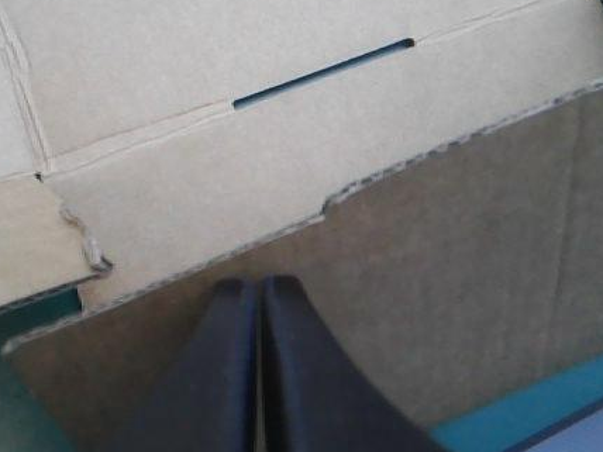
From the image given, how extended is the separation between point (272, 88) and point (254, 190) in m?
0.034

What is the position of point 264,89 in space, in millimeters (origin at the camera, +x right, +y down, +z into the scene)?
(-12, -43, 215)

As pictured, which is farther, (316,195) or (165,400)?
(316,195)

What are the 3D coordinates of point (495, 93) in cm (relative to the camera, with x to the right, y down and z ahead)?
(6.1, -4.2, 22.3)

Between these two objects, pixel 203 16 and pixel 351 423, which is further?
pixel 203 16

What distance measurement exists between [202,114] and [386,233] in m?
0.103

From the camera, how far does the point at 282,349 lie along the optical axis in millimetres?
93

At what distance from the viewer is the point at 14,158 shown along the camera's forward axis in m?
0.203

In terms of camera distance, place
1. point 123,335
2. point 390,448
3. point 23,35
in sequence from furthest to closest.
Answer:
1. point 23,35
2. point 123,335
3. point 390,448

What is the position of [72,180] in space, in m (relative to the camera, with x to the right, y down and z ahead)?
(-0.068, -0.013, 0.204)

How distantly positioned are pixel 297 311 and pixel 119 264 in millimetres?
112

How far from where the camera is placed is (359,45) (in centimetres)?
22.0

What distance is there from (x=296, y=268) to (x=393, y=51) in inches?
4.83

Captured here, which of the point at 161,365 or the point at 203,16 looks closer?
the point at 161,365

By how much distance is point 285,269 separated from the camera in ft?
0.397

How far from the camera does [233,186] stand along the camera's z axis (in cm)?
20.9

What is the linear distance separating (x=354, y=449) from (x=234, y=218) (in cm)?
14.0

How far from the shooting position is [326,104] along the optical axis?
216mm

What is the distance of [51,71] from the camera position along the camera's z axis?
0.207 metres

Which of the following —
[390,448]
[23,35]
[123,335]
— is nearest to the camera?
[390,448]

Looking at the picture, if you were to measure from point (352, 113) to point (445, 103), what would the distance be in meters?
0.030

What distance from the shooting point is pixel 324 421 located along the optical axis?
0.078 metres

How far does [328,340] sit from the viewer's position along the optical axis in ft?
0.315
